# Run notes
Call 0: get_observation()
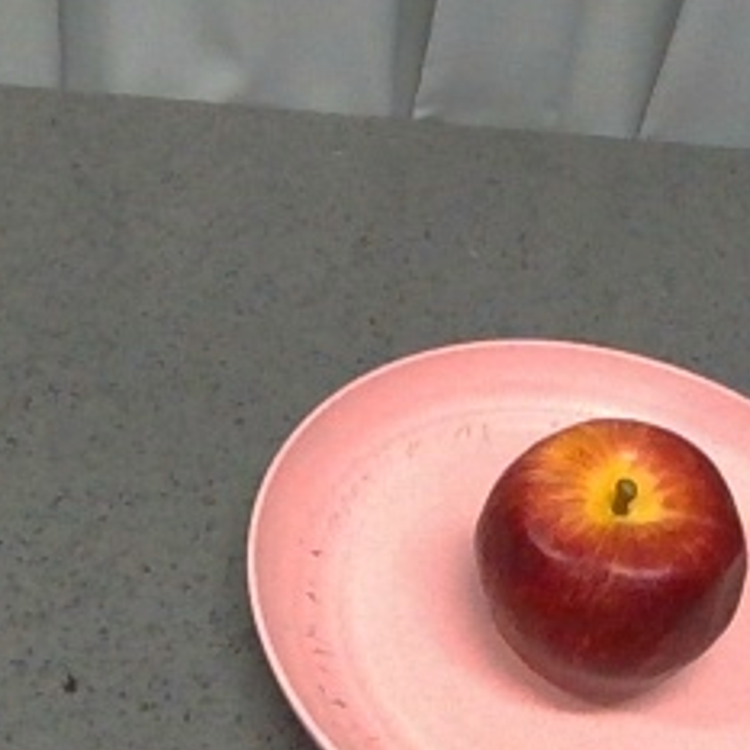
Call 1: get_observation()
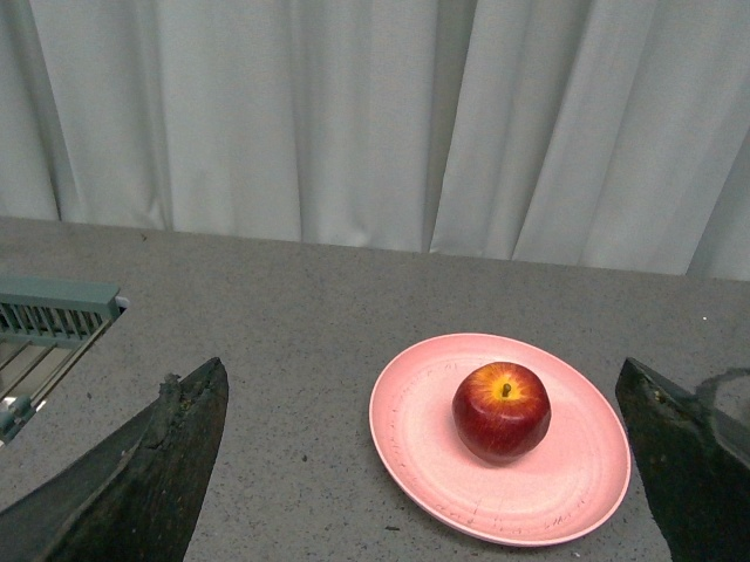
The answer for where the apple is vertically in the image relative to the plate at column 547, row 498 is up.
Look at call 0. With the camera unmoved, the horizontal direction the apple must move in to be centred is left.
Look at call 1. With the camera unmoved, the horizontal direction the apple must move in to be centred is left.
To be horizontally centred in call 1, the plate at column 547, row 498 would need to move left.
